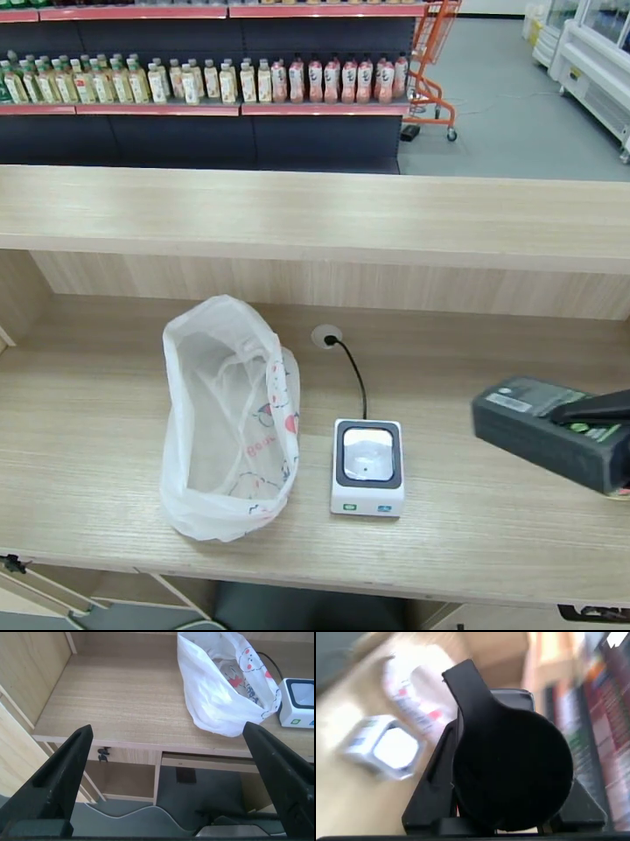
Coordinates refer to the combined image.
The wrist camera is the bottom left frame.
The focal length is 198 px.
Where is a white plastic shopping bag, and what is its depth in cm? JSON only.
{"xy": [220, 688], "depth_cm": 39.8}
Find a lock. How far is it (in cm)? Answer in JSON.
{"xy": [102, 754], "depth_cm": 50.8}
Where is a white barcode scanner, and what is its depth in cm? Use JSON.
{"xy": [306, 703], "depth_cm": 45.6}
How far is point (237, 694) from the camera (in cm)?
36.9
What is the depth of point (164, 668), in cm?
60.9
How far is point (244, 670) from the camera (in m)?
0.499
